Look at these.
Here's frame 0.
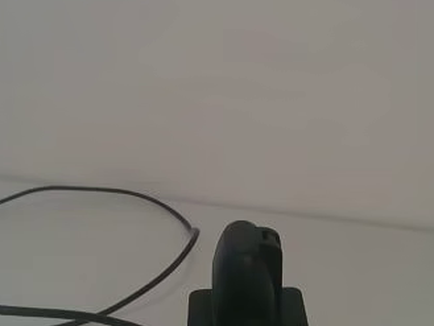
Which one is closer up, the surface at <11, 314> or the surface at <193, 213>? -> surface at <11, 314>
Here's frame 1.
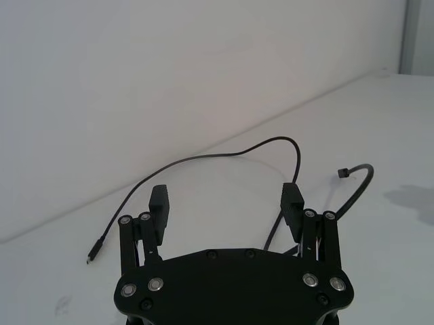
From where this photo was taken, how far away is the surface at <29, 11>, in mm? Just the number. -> 321
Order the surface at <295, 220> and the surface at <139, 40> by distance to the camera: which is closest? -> surface at <295, 220>
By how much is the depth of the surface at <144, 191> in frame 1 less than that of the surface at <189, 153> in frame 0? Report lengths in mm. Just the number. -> 93
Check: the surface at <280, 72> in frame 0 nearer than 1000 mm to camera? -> Yes.
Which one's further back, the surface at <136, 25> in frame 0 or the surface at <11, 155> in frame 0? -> surface at <11, 155> in frame 0
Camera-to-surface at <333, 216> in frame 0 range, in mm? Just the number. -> 546
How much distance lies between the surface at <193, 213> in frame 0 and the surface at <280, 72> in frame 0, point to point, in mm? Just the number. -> 167
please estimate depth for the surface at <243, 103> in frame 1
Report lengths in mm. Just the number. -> 576
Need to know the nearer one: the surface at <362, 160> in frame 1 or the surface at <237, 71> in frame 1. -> surface at <362, 160> in frame 1
